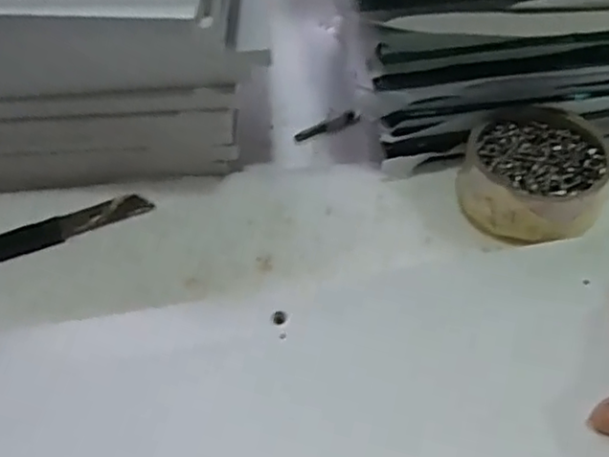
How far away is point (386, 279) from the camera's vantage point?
36.9 centimetres

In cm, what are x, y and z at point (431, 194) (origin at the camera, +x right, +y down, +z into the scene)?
(8.1, -2.1, 41.1)

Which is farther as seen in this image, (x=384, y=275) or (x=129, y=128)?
(x=129, y=128)

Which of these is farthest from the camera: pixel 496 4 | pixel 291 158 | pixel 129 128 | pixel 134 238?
pixel 129 128

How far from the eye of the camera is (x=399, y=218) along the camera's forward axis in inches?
15.68

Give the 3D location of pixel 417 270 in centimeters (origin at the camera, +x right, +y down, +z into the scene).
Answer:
(6.6, 2.4, 37.1)

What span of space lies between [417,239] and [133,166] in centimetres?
24.9

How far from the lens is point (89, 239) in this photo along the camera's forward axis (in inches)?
15.52

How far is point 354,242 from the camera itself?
0.39 m

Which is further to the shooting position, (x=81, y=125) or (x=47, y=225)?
(x=81, y=125)

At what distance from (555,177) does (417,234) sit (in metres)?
0.09

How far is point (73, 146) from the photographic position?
0.49 meters

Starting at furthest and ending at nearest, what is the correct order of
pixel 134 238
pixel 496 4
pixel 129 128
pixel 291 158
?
1. pixel 129 128
2. pixel 291 158
3. pixel 134 238
4. pixel 496 4

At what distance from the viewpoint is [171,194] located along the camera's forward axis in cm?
42.0

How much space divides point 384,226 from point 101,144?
0.23 meters

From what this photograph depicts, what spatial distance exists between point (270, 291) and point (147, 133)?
0.23m

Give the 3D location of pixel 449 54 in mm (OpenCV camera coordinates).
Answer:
(83, -100, 372)

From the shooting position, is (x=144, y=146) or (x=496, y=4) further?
(x=144, y=146)

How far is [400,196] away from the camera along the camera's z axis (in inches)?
16.23

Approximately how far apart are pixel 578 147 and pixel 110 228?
0.937ft

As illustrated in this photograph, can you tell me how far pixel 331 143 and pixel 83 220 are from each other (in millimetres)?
175

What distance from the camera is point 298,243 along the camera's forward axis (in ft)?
1.27

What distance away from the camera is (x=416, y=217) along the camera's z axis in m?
0.40
